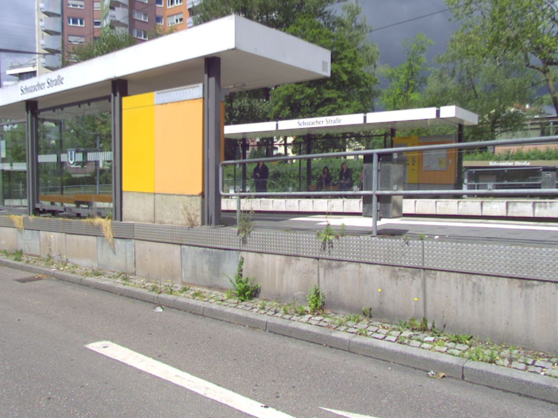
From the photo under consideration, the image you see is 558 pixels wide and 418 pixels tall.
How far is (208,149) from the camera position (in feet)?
20.3

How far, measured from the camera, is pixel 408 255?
4.43 metres

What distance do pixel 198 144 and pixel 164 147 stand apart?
0.77m

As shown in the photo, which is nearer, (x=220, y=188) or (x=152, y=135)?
(x=220, y=188)

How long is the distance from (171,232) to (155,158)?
1203mm

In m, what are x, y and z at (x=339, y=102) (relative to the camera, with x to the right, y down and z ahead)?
(4.67, -8.07, 35.00)

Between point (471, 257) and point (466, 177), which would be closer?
point (471, 257)

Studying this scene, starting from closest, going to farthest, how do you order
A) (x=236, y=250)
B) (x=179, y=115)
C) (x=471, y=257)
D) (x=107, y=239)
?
(x=471, y=257)
(x=236, y=250)
(x=179, y=115)
(x=107, y=239)

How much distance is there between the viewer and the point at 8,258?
9.67 meters

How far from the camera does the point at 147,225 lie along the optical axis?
700 cm

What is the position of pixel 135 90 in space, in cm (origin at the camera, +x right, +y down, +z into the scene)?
(-282, -226, 861)

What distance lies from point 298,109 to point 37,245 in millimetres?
29978

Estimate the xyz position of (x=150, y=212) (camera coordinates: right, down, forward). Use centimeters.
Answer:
(-205, 6, 704)

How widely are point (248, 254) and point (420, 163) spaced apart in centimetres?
1116

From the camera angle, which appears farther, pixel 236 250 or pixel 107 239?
pixel 107 239

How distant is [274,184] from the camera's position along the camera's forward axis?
31.2m

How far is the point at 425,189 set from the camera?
445 cm

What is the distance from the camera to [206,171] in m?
6.27

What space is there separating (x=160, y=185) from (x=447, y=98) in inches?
1395

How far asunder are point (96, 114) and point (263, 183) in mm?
8442

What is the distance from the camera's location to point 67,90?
844 cm

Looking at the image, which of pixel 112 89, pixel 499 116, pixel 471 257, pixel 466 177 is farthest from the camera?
pixel 499 116

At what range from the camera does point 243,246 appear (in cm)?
577
